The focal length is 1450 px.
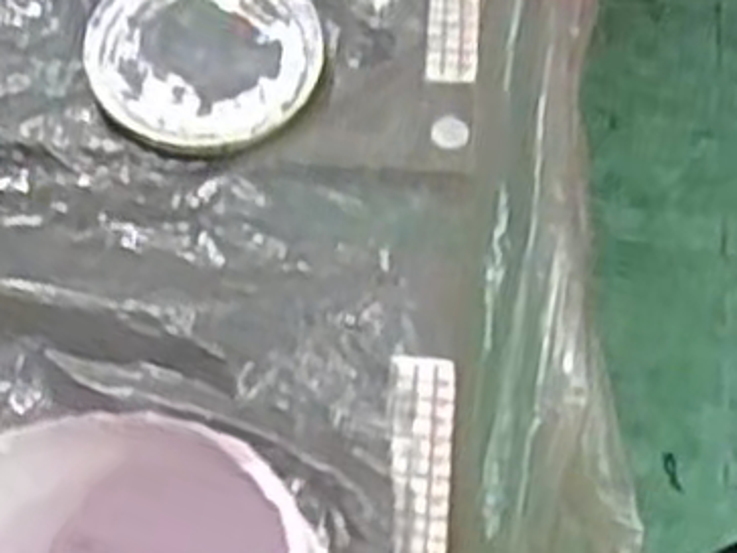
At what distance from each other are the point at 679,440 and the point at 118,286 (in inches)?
43.10

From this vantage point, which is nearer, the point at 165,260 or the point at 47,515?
the point at 47,515

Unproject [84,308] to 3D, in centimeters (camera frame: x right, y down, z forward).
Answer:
(-14.4, 1.7, 72.9)

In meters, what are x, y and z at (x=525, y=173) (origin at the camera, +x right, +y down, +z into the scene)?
(0.087, -0.057, 0.813)

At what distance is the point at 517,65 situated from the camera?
0.867 metres

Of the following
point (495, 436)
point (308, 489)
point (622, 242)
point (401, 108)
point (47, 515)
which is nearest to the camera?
point (47, 515)

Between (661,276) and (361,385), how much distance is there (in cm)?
118.9

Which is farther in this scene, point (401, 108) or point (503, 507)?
point (401, 108)

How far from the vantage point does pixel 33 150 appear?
0.807m

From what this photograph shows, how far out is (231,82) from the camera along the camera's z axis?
32.28 inches

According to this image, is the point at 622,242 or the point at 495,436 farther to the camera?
the point at 622,242

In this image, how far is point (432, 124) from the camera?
819 millimetres

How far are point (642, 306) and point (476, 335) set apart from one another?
1.096 m

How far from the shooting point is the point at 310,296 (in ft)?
2.418

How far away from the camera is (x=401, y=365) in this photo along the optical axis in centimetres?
72.3

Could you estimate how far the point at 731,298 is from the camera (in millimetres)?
1828

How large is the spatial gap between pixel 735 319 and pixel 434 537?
3.981 feet

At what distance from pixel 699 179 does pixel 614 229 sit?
147 mm

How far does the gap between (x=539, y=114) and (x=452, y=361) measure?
17.3 centimetres

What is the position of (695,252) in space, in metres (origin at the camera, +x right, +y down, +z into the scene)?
(0.409, -0.031, 1.863)

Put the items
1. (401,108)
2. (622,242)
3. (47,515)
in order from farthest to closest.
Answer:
(622,242)
(401,108)
(47,515)

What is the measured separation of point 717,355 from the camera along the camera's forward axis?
1778 millimetres

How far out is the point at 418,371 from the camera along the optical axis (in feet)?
2.371
